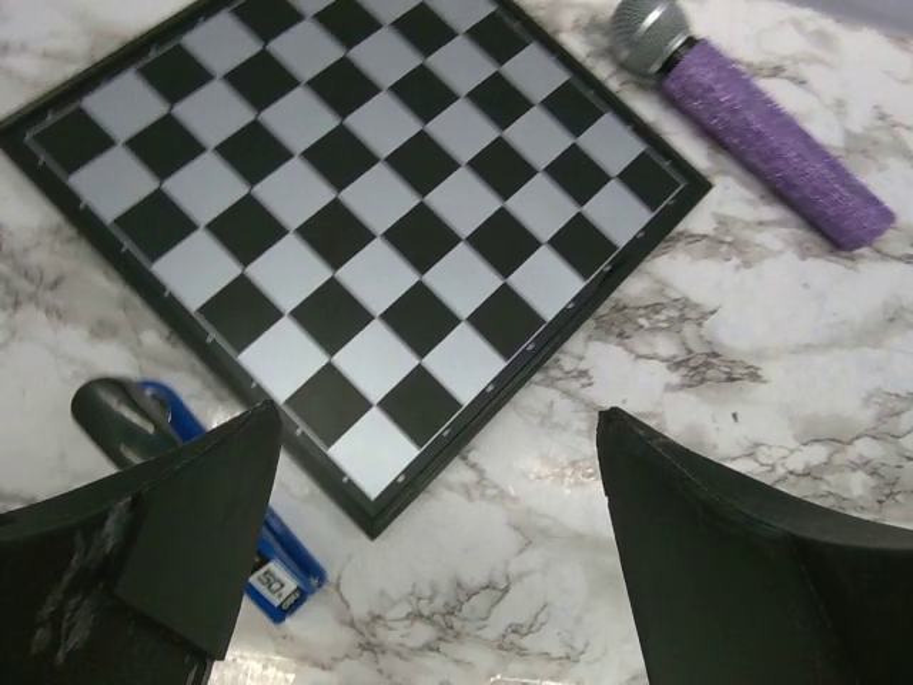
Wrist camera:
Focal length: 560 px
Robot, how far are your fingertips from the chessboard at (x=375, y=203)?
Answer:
0.221 m.
